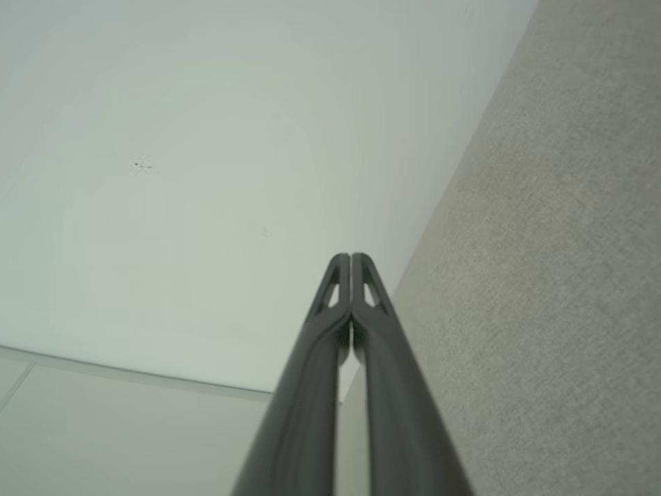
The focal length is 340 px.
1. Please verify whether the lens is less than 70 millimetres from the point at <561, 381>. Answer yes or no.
No
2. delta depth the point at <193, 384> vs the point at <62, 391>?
Just about 188 millimetres.
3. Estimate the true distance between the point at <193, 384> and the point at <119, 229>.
552 millimetres
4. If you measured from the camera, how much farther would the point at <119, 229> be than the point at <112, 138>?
Something like 123 millimetres.
